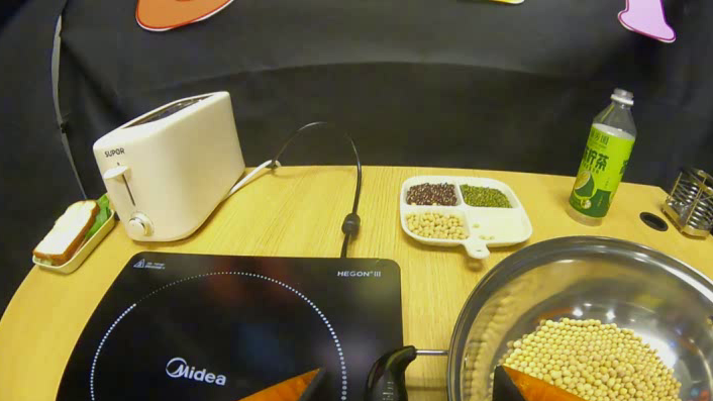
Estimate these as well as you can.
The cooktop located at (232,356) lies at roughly 0.173 metres from the camera.
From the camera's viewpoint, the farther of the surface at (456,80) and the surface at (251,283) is the surface at (456,80).
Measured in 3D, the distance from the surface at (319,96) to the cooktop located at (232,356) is 0.517 metres.
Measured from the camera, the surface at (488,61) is 0.490 metres away.
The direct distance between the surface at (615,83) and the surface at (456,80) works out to 0.341 metres.
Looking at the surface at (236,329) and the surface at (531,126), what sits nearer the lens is the surface at (236,329).
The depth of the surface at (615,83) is 0.459 metres.
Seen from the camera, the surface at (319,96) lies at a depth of 0.574 metres.
